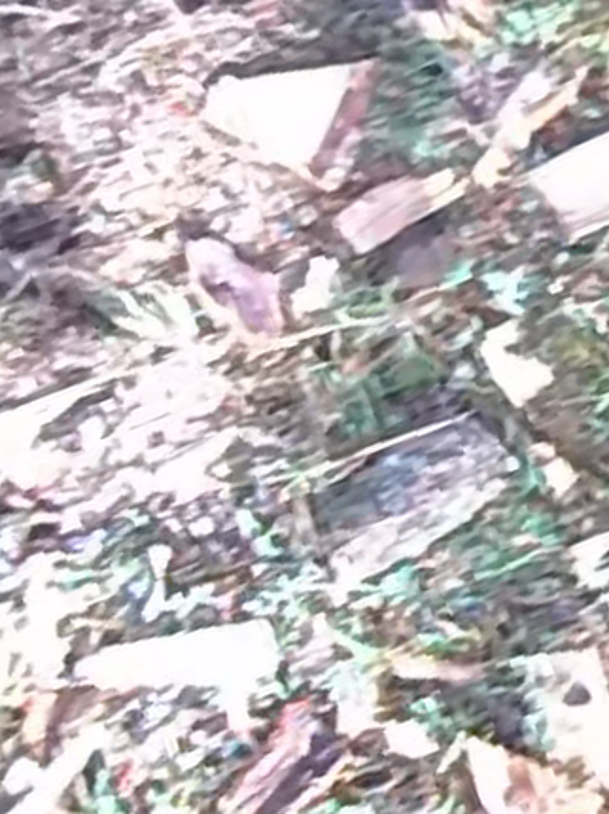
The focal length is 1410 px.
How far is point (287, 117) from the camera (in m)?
1.066
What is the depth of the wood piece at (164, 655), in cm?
98.0
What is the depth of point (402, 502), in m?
1.008
